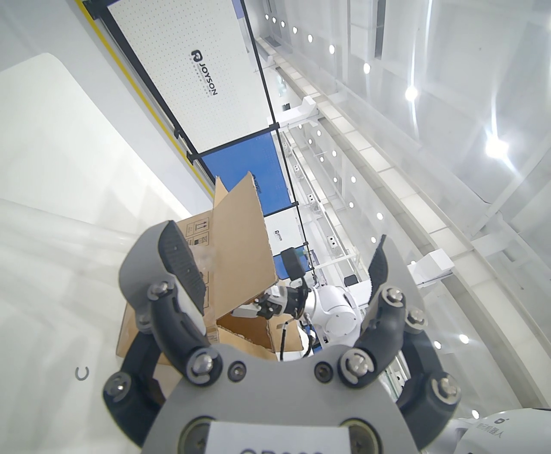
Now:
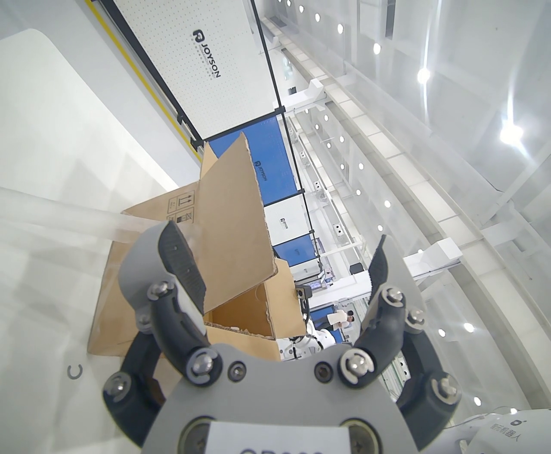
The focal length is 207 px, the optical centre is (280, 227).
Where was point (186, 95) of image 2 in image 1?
[183, 111]
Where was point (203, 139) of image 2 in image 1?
[199, 153]
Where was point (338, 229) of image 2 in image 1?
[332, 241]
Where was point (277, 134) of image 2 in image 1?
[271, 148]
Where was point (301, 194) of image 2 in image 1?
[295, 207]
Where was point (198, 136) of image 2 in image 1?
[194, 150]
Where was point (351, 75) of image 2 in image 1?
[342, 93]
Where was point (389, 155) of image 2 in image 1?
[380, 169]
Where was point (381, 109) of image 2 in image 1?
[371, 125]
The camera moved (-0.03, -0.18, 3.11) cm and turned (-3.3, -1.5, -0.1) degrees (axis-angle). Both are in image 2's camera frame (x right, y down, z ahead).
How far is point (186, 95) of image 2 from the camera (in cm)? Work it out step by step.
Match in image 1: (183, 111)
Lens distortion: small
With the camera's turn undone = (183, 111) rotated by (3.3, 1.5, 0.1) degrees = (187, 96)
Disparity in x = 187 - 186 = 1 px, too small to triangulate
Depth by eye ≈ 202.7 cm
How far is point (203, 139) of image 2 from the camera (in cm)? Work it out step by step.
Match in image 1: (199, 153)
Lens distortion: small
With the camera's turn undone = (199, 153) rotated by (3.3, 1.5, 0.1) degrees = (204, 140)
Disparity in x = 204 - 203 = 1 px, too small to triangulate
Depth by eye ≈ 244.7 cm
